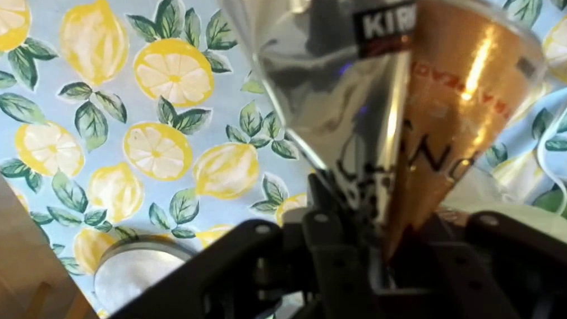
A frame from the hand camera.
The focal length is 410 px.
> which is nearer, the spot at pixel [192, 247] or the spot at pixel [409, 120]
Comparing the spot at pixel [192, 247] with the spot at pixel [409, 120], the nearer to the camera is the spot at pixel [409, 120].
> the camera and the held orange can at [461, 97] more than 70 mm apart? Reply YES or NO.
YES
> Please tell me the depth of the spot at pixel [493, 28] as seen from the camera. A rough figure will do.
The distance between the lens and the spot at pixel [493, 28] is 117 mm.
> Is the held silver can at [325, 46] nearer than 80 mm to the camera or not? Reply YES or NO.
NO
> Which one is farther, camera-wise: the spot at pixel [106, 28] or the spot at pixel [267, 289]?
Of the spot at pixel [106, 28] and the spot at pixel [267, 289], the more distant from the viewpoint is the spot at pixel [106, 28].
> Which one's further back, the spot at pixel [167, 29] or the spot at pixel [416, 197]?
In terms of distance to the camera, between the spot at pixel [167, 29] and the spot at pixel [416, 197] the larger belongs to the spot at pixel [167, 29].
